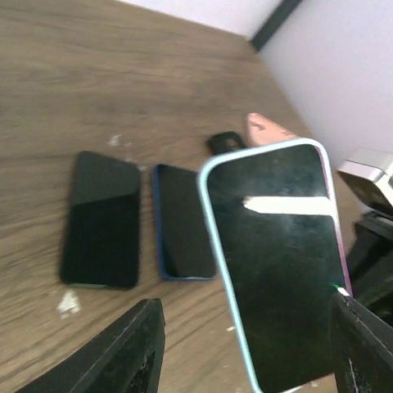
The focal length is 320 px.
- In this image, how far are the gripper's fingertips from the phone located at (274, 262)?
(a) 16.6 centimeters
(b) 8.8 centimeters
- (b) 8.8 centimeters
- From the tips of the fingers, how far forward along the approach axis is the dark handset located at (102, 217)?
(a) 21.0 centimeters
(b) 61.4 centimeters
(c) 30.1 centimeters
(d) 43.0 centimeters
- (a) 21.0 centimeters
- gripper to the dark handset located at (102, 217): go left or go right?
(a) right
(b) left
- (b) left
